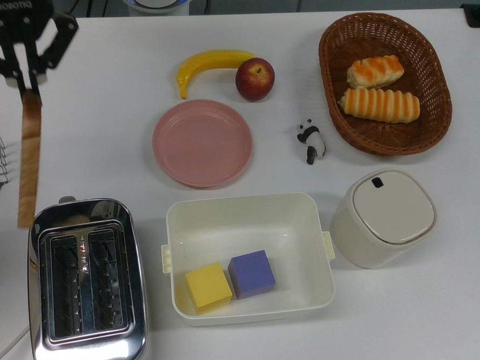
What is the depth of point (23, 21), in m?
0.478
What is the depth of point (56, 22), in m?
0.503
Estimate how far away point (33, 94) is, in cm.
53.7
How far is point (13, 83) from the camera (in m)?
0.526
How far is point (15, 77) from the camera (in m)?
0.518
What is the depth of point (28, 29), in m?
0.484
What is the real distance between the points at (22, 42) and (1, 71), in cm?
4.2
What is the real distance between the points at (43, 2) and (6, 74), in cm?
8.9
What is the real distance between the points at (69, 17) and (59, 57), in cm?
4.3
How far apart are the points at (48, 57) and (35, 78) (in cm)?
3.1
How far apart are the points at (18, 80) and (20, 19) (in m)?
0.069
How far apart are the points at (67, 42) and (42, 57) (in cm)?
3.7
